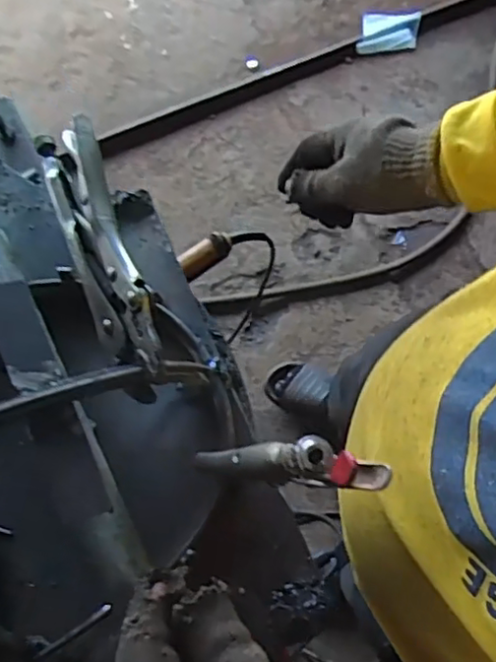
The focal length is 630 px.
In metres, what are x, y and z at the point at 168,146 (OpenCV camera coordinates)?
(-0.169, -0.396, 1.486)

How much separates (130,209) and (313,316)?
903mm

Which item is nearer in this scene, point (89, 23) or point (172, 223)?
point (172, 223)

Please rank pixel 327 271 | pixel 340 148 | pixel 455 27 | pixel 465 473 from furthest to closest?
pixel 455 27
pixel 327 271
pixel 340 148
pixel 465 473

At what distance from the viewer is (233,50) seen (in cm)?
160.0

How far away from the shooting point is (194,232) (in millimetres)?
1433

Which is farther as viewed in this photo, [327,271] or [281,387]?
[327,271]

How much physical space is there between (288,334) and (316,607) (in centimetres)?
97.4

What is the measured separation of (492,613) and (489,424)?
75mm

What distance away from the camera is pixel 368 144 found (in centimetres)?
49.4

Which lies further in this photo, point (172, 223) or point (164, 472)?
point (172, 223)

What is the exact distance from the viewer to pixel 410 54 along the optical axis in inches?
61.26

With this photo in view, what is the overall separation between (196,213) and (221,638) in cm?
123.3

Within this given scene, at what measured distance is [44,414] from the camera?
34.4 centimetres

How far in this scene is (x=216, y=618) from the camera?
0.28 metres

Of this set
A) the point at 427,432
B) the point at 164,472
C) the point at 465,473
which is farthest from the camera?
the point at 164,472

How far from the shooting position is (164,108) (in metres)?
1.51

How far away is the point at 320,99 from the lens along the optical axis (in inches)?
59.68

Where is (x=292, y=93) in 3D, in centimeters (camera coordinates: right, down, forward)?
(10.9, -52.9, 152.2)

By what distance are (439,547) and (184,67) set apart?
1.50 meters

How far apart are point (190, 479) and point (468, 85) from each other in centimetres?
139.6

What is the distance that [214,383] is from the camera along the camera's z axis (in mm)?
428

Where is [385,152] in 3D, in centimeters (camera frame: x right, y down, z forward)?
(10.5, -13.1, 49.0)
